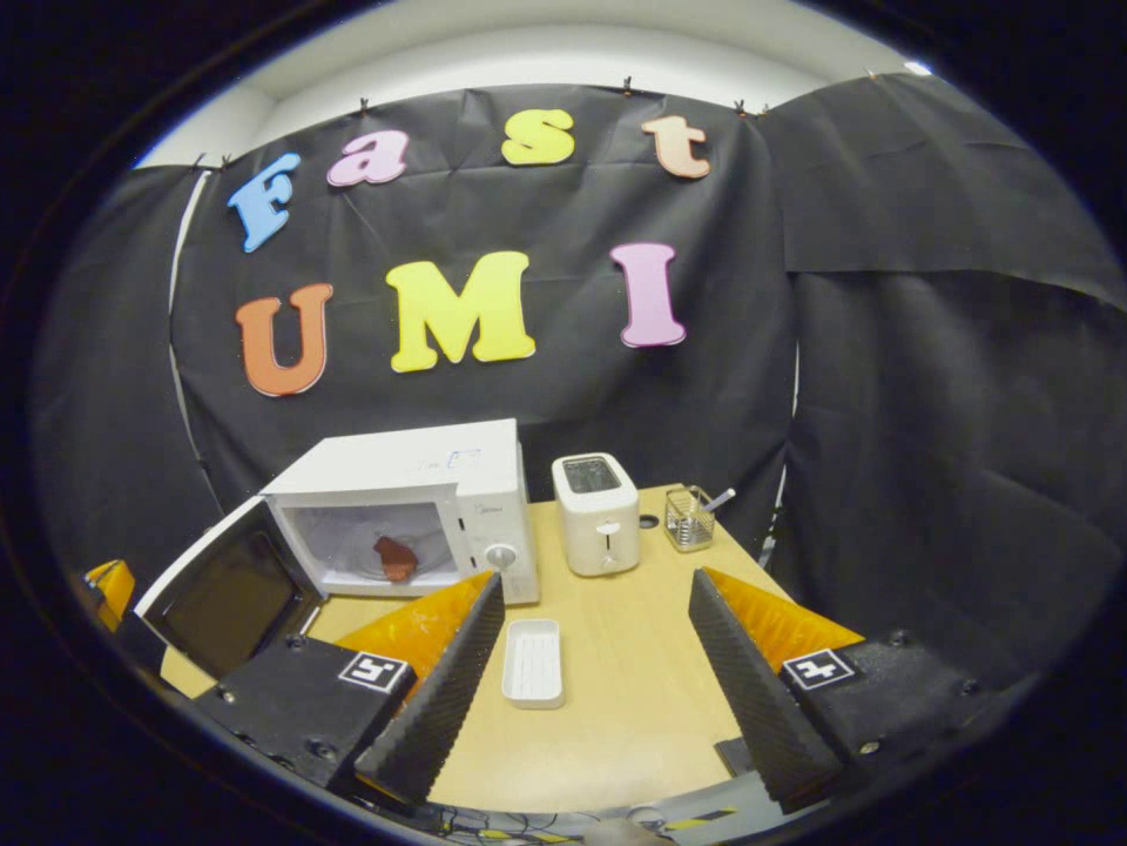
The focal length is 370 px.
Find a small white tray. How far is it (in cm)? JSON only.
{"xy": [534, 662], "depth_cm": 40.6}
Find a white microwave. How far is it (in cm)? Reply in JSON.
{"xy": [437, 469], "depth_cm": 50.2}
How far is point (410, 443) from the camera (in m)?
0.61
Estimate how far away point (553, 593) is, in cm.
57.4
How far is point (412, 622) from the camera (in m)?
0.10
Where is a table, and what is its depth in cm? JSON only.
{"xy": [625, 705], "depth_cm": 34.3}
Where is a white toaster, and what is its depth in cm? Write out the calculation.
Position in the image: (595, 511)
Edges: (561, 519), (639, 508)
Size in the image = √((639 − 561)² + (519 − 508)²) = 79 px
True size ≈ 12.7 cm
Distance = focal length × true size / size in the image = 370 × 12.7 / 79 = 59.5 cm
